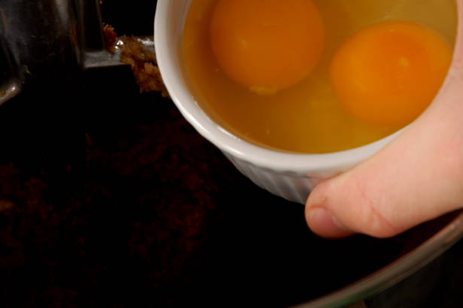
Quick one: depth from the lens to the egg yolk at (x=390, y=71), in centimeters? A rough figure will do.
Roughly 38 centimeters
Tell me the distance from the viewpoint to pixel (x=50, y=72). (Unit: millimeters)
Roughly 352 millimeters
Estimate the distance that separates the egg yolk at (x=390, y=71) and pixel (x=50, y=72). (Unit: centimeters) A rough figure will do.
Roughly 10 centimeters
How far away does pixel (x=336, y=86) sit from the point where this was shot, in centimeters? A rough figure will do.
Roughly 38 centimeters
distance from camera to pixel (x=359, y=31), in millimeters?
Roughly 392 millimeters
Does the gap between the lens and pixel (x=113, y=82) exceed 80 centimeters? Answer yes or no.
No
